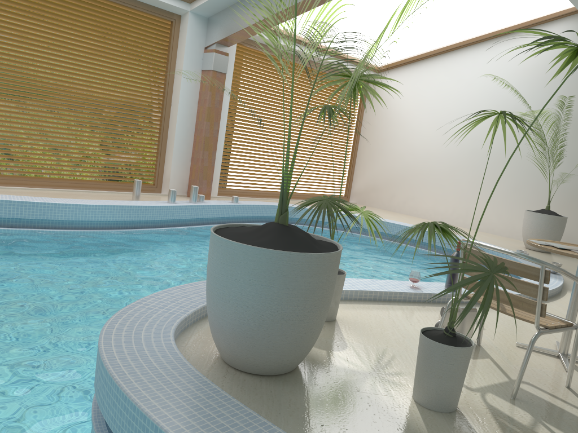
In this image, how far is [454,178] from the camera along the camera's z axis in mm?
10608

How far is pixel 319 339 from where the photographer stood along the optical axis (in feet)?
9.78

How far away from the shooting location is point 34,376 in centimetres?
258

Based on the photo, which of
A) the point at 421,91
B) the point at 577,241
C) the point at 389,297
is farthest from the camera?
the point at 421,91

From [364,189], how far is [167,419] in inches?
425

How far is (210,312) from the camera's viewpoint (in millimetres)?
2393

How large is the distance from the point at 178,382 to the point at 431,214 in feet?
31.6

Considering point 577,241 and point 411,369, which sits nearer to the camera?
point 411,369

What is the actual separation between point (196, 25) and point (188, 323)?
22.0 ft

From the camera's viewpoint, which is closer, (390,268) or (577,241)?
(390,268)

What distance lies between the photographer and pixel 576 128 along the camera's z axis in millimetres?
8994

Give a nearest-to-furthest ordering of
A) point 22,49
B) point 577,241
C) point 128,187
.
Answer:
point 22,49 < point 128,187 < point 577,241

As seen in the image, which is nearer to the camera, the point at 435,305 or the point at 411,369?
the point at 411,369

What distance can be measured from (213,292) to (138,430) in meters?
0.70

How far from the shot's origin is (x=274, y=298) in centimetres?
221

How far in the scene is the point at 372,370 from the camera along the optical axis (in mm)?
2649

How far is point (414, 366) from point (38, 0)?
23.5 feet

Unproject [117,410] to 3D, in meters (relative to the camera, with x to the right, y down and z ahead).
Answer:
(-0.67, 0.76, 1.96)

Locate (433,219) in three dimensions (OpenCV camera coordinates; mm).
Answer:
(3163, 68, 10935)

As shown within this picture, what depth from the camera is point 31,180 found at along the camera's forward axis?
7.20 m

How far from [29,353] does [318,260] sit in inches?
70.3

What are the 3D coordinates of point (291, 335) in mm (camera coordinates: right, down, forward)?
(12, 545, 2286)

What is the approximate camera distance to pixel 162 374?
2097mm
